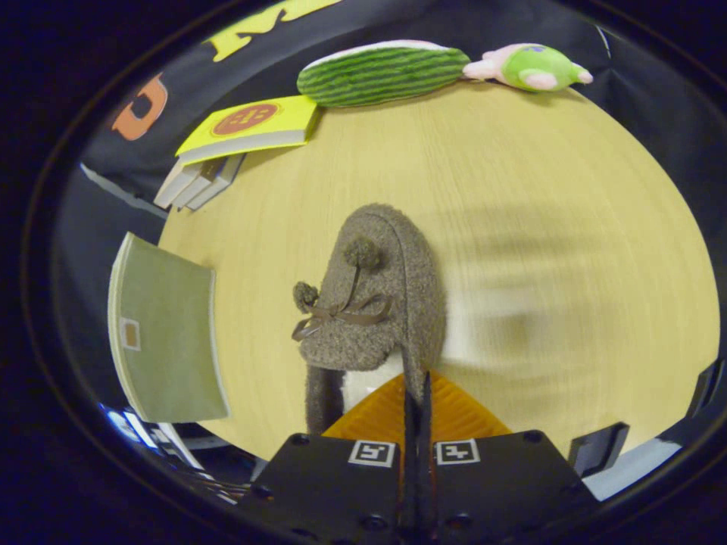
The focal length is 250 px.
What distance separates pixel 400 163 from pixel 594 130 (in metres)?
0.300

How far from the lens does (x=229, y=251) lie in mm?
358

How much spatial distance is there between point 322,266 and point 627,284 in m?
0.299

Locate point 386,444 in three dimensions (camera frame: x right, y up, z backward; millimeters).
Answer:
(4, -69, -67)

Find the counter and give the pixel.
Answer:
(528, 189)

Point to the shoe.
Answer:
(377, 302)

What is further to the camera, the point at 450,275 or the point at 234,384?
the point at 234,384

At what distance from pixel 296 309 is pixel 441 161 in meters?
0.244

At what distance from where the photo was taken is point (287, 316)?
26.2cm

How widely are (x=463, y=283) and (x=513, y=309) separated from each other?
0.048m

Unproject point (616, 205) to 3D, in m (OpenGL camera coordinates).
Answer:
(0.246, 0.086, -0.142)

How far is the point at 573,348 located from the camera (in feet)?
0.433

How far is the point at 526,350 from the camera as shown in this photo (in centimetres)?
15.0

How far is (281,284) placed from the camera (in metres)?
0.280

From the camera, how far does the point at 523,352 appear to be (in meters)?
0.151

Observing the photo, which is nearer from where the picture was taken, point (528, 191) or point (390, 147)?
point (528, 191)

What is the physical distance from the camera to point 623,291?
12.2 centimetres

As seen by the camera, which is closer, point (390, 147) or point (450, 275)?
point (450, 275)

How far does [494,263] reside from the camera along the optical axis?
0.184 metres
